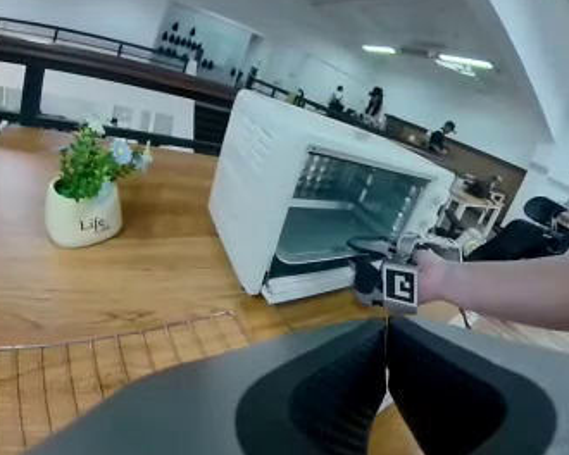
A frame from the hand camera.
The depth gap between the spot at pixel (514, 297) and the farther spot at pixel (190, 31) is 4.56 m.
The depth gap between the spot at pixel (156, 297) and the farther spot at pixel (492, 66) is 2.64 m.
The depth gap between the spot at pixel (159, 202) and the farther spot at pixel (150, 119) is 3.69 m.
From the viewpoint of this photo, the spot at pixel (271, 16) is 4.67 m away.
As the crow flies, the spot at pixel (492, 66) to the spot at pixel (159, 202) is 5.33 m.
